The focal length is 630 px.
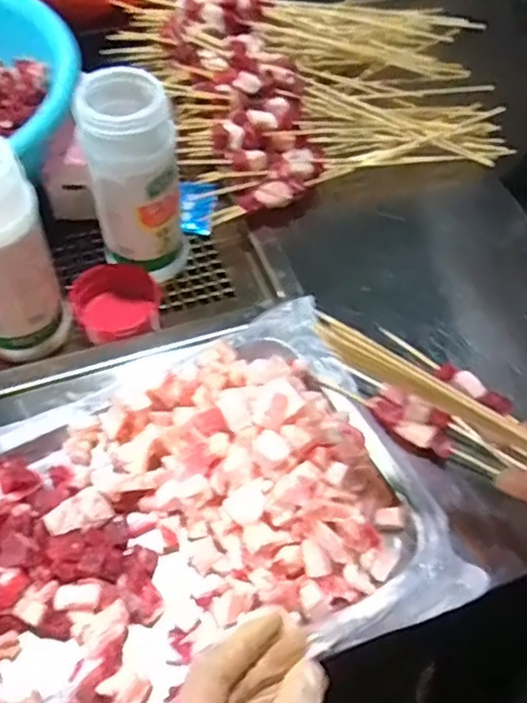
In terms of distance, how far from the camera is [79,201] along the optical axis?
1.729 feet

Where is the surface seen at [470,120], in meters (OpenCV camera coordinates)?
(0.196, -0.219, 0.596)

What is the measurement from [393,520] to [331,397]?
92mm

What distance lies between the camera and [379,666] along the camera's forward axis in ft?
2.305

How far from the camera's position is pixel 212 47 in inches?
22.07

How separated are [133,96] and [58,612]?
1.082 ft

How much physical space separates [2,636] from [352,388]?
0.844ft

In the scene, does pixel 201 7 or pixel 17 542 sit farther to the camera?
pixel 201 7

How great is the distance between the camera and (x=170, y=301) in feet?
1.684

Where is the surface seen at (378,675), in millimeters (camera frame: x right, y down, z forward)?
(127, 358, 701)

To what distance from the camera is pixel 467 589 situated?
1.192 feet

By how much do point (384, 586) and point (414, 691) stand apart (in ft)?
1.341

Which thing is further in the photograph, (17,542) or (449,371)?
(449,371)

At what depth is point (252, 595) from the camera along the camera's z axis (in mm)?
360

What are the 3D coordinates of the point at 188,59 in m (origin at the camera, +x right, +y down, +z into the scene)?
(-0.068, -0.267, 0.577)

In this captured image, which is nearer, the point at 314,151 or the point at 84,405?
the point at 84,405

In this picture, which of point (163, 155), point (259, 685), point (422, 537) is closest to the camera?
point (259, 685)

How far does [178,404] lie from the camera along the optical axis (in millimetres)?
414

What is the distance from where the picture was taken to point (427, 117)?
23.48 inches

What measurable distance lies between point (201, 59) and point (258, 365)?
1.022ft

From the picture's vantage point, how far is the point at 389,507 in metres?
0.395

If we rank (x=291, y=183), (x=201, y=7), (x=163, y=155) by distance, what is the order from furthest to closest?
(x=201, y=7) → (x=291, y=183) → (x=163, y=155)

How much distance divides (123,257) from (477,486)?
0.312 metres
